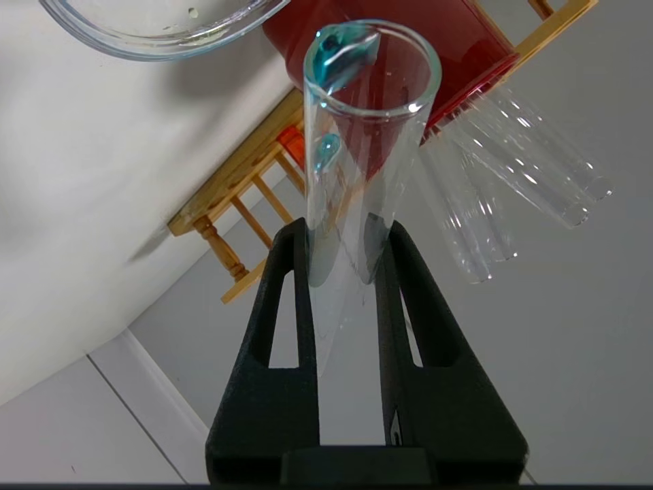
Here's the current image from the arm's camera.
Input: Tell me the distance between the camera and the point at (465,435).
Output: 80 mm
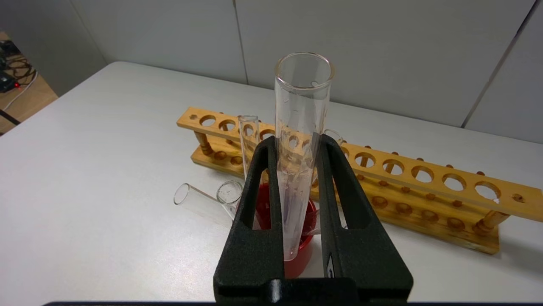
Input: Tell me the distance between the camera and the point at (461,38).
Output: 361 mm
